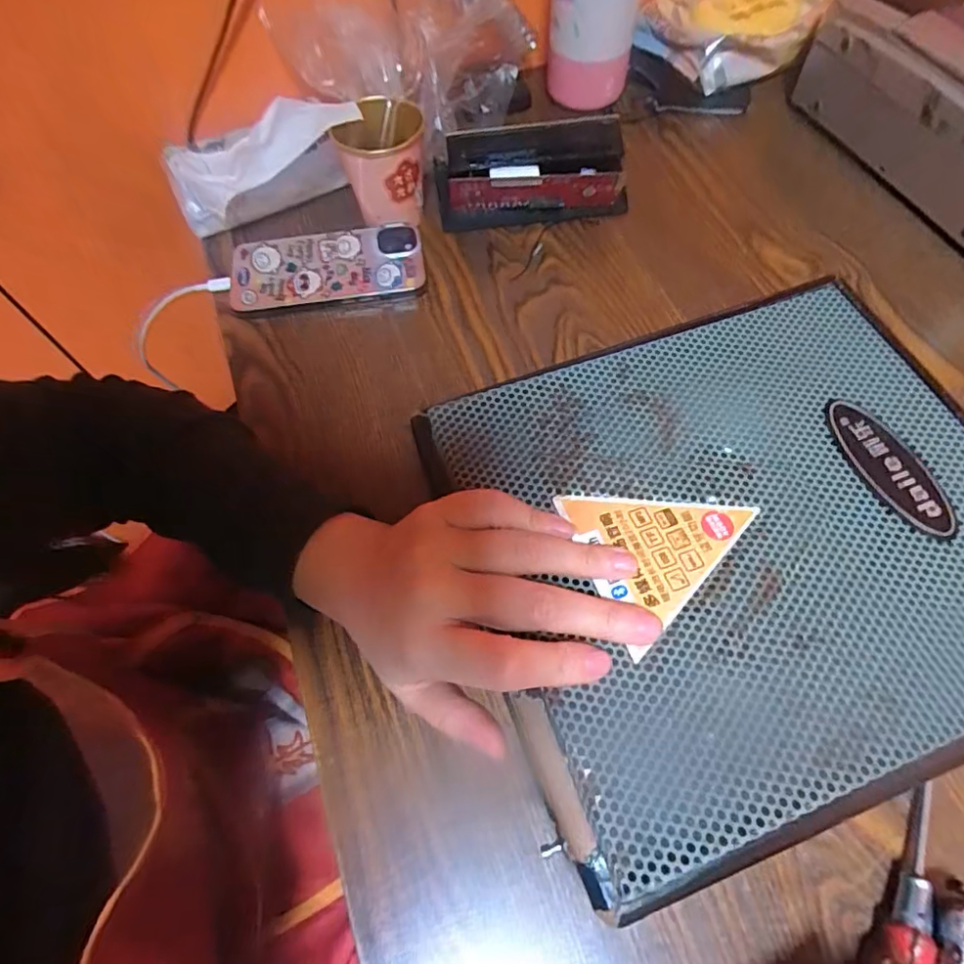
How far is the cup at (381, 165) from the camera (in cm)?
43.7
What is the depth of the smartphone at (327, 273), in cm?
43.2
